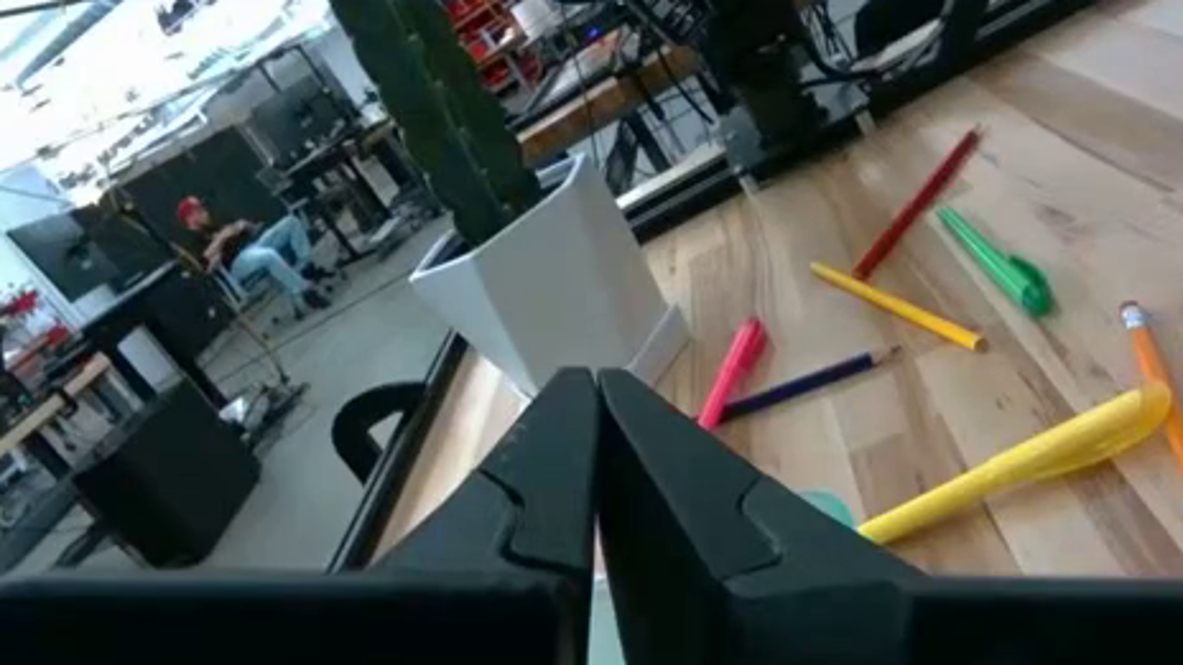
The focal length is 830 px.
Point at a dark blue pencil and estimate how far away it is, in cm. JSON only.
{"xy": [868, 360], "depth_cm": 41.9}
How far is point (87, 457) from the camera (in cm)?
351.1
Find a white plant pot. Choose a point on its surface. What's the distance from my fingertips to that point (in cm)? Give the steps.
Where the fingertips would meet: pixel (607, 411), depth ≈ 11.0 cm
White plant pot: pixel (551, 299), depth ≈ 52.2 cm
Forward = object depth - fingertip depth = 52.2 - 11.0 = 41.2 cm
Right of the fingertips ≈ 0.3 cm
Down from the fingertips ≈ 0.1 cm
Total distance = sqrt(forward^2 + right^2 + down^2) = sqrt(41.2^2 + 0.3^2 + 0.1^2) = 41.2 cm
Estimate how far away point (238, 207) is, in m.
5.734
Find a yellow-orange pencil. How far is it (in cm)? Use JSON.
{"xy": [896, 307], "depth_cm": 44.2}
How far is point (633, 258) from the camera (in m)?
0.560
